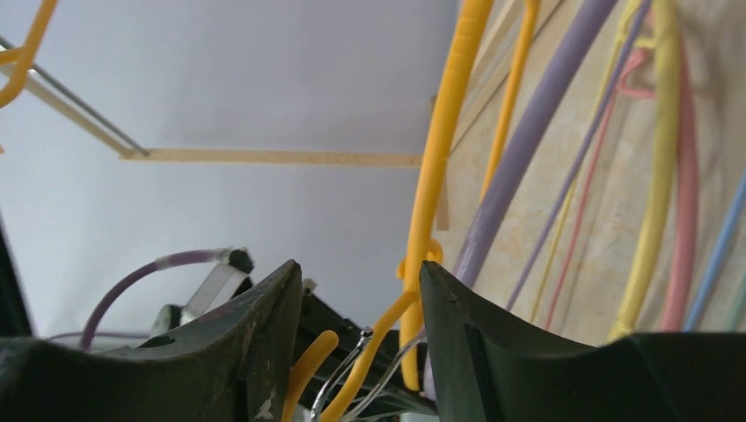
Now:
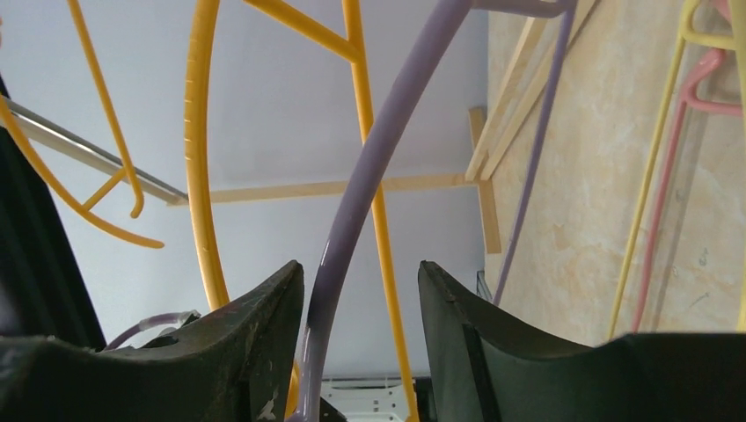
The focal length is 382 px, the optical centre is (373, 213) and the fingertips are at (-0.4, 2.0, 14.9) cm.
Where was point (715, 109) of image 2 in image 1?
[638, 95]
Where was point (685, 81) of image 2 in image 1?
[619, 73]
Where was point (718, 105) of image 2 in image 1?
[641, 91]
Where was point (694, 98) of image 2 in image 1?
[624, 86]
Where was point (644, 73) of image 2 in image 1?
[588, 67]
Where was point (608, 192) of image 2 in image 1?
[551, 166]
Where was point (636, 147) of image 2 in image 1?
[577, 128]
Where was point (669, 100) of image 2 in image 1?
[605, 89]
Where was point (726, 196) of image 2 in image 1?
[638, 162]
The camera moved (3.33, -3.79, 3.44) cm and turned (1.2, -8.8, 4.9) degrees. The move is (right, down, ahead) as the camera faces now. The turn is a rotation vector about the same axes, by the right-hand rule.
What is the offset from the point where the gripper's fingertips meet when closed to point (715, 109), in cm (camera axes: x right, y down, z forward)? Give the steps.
In image 1: (638, 95)
Lens distortion: small
Without the rotation = (638, 95) rotated by (-1.2, 8.8, -4.9) degrees = (721, 61)
Parallax in y = 61 - 109 = -48 px
Pixels from centre = 61 - 213 = -152 px
Depth = (focal length × move down - pixels from centre × move ahead) / parallax = (382 × (-3.79) - (-152) × 3.44) / (-48) = (-1447.78 - (-522.88)) / (-48) = -924.9 / (-48) = 19.3 cm
Right of the camera ≈ 17.6 cm
Down from the camera ≈ -5.3 cm
From the fingertips = (right, down, depth) - fingertips = (17.6, -5.3, 19.3) - (-0.4, 2.0, 14.9) = (18.0, -7.3, 4.4) cm
Between the fingers? no
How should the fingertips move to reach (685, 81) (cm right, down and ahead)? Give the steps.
In image 1: (619, 73)
Lens distortion: small
Without the rotation = (619, 73) rotated by (-1.2, 8.8, -4.9) degrees = (694, 40)
Parallax in y = 40 - 81 = -41 px
Pixels from centre = 40 - 213 = -173 px
Depth = (focal length × move down - pixels from centre × move ahead) / parallax = (382 × (-3.79) - (-173) × 3.44) / (-41) = (-1447.78 - (-595.12)) / (-41) = -852.66 / (-41) = 20.8 cm
Right of the camera ≈ 17.3 cm
Down from the camera ≈ -7.4 cm
From the fingertips = (right, down, depth) - fingertips = (17.3, -7.4, 20.8) - (-0.4, 2.0, 14.9) = (17.7, -9.4, 5.9) cm
Between the fingers? no
